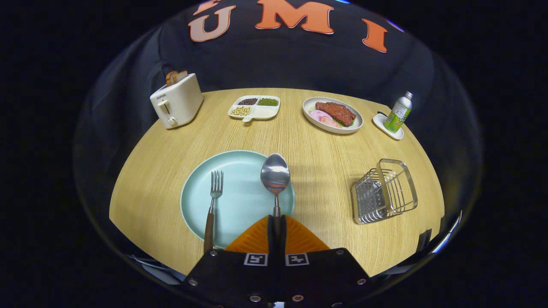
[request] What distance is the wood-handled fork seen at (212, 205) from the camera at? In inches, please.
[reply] It's about 7.5 in away.
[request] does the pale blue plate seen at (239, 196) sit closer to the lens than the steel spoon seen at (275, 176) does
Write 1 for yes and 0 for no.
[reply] 0
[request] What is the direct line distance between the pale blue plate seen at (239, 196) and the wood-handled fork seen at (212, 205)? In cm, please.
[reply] 5.1 cm or so.
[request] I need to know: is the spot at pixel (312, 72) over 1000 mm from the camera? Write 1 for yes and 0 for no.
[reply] 0
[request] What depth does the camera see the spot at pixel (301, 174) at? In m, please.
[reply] 0.266 m or so.
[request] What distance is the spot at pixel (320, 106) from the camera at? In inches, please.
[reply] 15.8 in, roughly.
